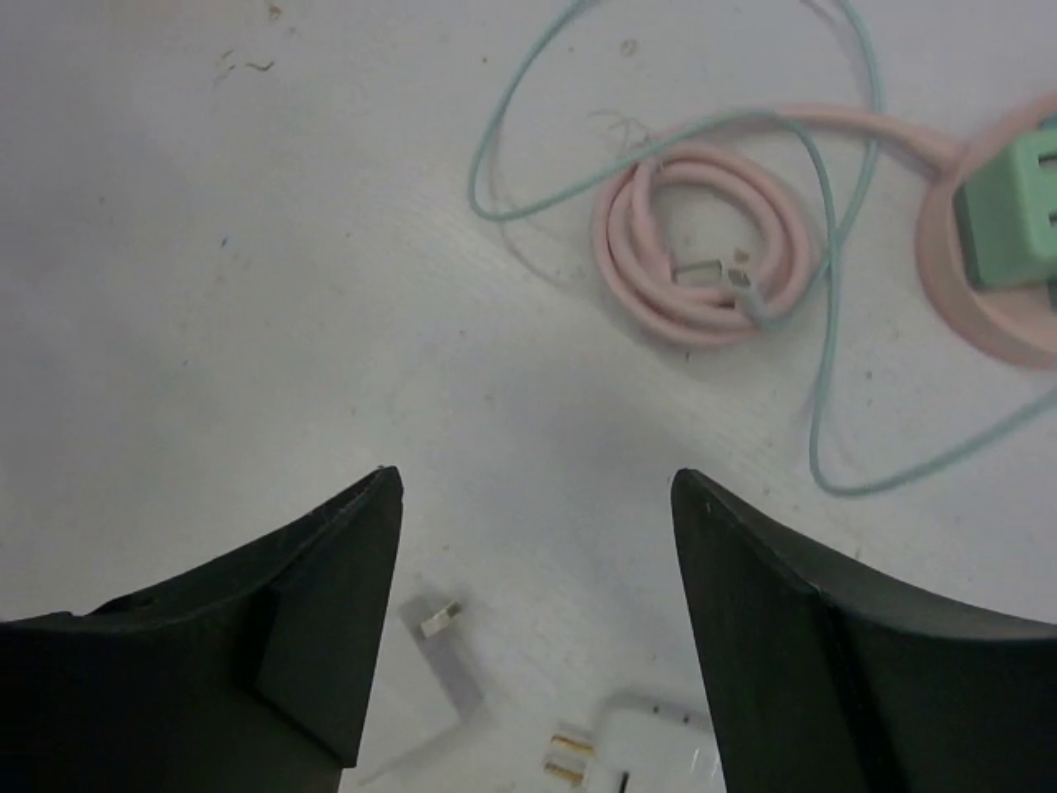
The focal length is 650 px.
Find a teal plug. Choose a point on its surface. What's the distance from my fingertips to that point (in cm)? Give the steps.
Where the fingertips would meet: pixel (535, 485), depth ≈ 14.9 cm
Teal plug: pixel (1008, 202), depth ≈ 19.9 cm
Ahead = object depth - fingertip depth = 19.9 - 14.9 = 5.0 cm
Right of the fingertips ≈ 14.6 cm
Down from the fingertips ≈ -8.1 cm
Total distance = √(ahead² + right² + down²) = √(5.0² + 14.6² + (-8.1)²) = 17.4 cm
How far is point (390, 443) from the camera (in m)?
0.298
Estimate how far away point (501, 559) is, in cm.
28.7
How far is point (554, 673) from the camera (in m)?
0.280
